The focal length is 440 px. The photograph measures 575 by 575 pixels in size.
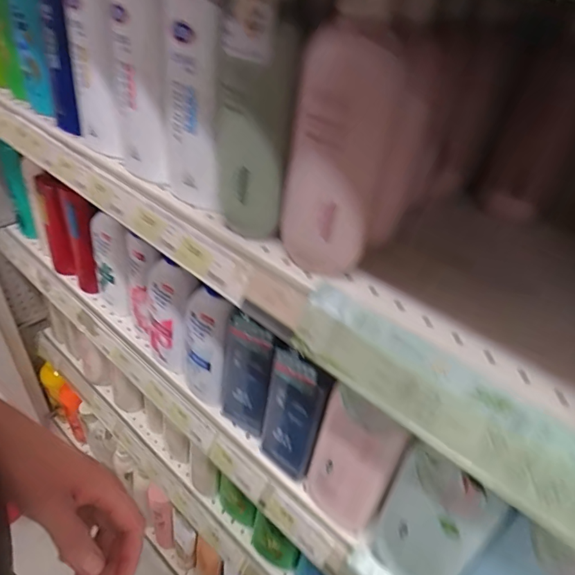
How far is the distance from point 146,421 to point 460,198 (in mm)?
717

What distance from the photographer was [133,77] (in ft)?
1.354

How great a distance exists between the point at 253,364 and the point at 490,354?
0.903 feet

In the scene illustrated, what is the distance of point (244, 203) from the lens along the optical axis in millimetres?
375

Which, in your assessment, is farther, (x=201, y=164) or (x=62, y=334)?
(x=62, y=334)

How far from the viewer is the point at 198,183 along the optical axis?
1.378 ft

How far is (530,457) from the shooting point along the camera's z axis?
0.265m

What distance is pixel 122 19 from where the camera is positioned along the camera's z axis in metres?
0.393

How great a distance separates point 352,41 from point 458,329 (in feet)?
0.700

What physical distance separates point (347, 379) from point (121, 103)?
1.145 feet

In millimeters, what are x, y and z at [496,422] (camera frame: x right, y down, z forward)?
(130, 84, 276)

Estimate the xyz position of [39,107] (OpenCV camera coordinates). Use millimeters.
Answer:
(-325, -236, 579)

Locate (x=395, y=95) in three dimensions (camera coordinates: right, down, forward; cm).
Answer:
(7.1, -12.6, 29.1)

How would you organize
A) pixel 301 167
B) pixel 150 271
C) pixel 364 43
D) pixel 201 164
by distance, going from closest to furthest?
pixel 364 43 → pixel 301 167 → pixel 201 164 → pixel 150 271

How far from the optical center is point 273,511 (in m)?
0.533

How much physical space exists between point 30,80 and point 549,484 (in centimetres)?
68.6

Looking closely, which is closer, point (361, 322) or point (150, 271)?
point (361, 322)

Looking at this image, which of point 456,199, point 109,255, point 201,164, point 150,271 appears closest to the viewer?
point 201,164

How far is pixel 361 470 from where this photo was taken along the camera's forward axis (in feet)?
1.467

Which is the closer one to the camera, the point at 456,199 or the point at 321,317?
the point at 321,317

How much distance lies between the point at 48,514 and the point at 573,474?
0.329m

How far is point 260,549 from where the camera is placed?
0.724 metres

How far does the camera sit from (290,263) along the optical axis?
38.1 cm
